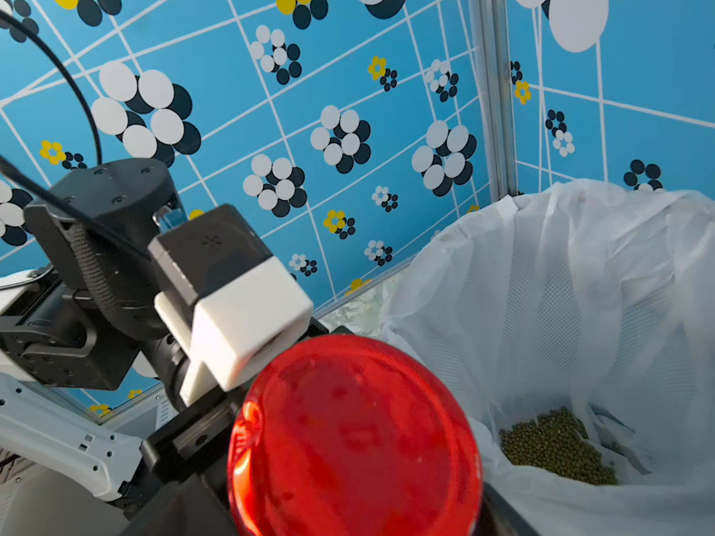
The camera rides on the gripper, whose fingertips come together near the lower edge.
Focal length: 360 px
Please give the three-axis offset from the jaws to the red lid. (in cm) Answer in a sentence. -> Relative to the jaws and in their own frame, the red lid is 0.8 cm to the right, 2.2 cm up and 0.8 cm back.
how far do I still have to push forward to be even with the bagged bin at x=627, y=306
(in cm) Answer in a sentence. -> Moving straight along its axis, the tool tip reaches the level of the bagged bin after 20.9 cm.
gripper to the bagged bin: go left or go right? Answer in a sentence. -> From the hand's current position, the bagged bin is to the right.
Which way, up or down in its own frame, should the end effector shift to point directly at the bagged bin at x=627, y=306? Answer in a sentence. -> In gripper coordinates, the vertical direction toward the bagged bin at x=627, y=306 is down.
